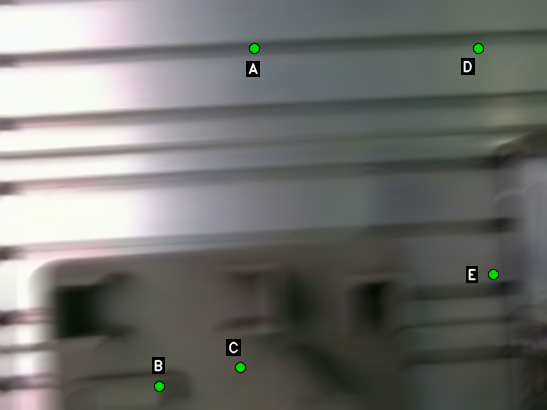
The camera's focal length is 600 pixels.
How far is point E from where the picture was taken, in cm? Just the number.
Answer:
37.2
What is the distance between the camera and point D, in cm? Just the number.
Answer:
38.1
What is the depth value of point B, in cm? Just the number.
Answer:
34.0
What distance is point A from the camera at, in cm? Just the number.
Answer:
37.6
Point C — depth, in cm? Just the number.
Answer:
35.3
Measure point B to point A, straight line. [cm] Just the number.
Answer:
21.4
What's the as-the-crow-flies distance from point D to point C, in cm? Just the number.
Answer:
24.8
